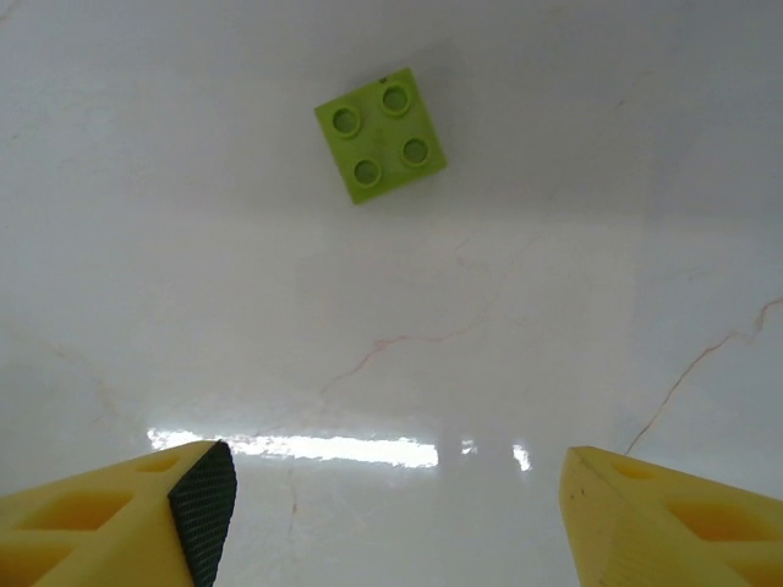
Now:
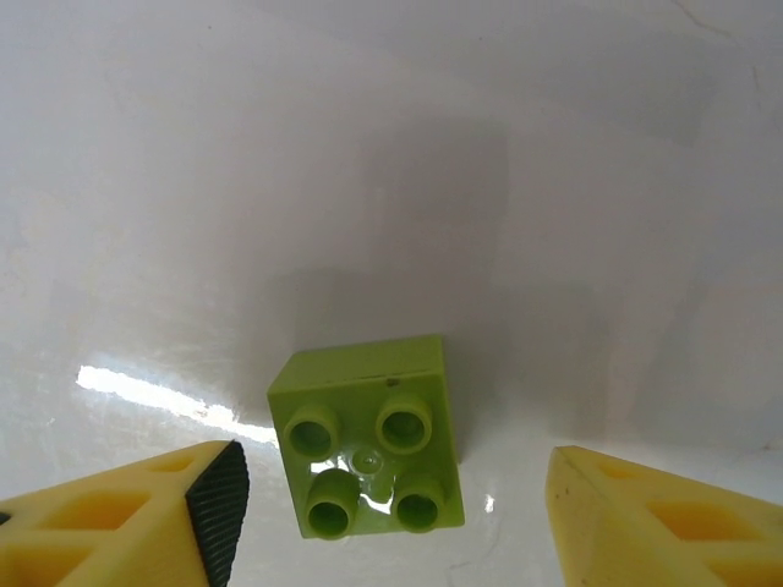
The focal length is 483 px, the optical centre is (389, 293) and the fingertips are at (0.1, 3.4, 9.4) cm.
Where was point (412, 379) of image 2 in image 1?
[394, 74]
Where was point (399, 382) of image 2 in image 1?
[387, 78]
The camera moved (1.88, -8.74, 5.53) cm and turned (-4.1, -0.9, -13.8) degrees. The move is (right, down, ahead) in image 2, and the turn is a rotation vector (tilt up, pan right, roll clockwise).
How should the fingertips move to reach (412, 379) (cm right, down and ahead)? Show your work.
Match in image 1: (394, 74)
Lens distortion: small
With the camera's turn undone = (394, 74) rotated by (4.1, 0.9, 13.8) degrees = (460, 40)
Disparity in y = 40 - 379 = -339 px
Pixels from centre = 40 - 293 = -253 px
Depth = (focal length * move down - pixels from centre * move ahead) / disparity = (483 * (-8.74) - (-253) * 5.53) / (-339) = (-4221.42 - (-1399.09)) / (-339) = -2822.33 / (-339) = 8.3 cm
Right of the camera = (x - centre x) * depth / focal length = (412 - 389) * 8.3 / 483 = 0.4 cm
Down from the camera = (y - centre y) * depth / focal length = (379 - 293) * 8.3 / 483 = 1.5 cm
From the fingertips = (right, down, depth) - fingertips = (0.4, 1.5, 8.3) - (0.1, 3.4, 9.4) = (0.3, -1.9, -1.1) cm
Between the fingers? no
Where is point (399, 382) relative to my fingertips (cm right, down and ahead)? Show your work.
Match in image 1: (387, 78)
Lens distortion: small
With the camera's turn undone = (387, 78) rotated by (4.1, 0.9, 13.8) degrees = (452, 42)
Disparity in y = 42 - 382 = -340 px
Pixels from centre = 42 - 293 = -251 px
Depth = (focal length * move down - pixels from centre * move ahead) / disparity = (483 * (-8.74) - (-251) * 5.53) / (-340) = (-4221.42 - (-1388.03)) / (-340) = -2833.39 / (-340) = 8.3 cm
Right of the camera = (x - centre x) * depth / focal length = (399 - 389) * 8.3 / 483 = 0.2 cm
Down from the camera = (y - centre y) * depth / focal length = (382 - 293) * 8.3 / 483 = 1.5 cm
From the fingertips = (right, down, depth) - fingertips = (0.2, 1.5, 8.3) - (0.1, 3.4, 9.4) = (0.1, -1.9, -1.1) cm
Between the fingers? no
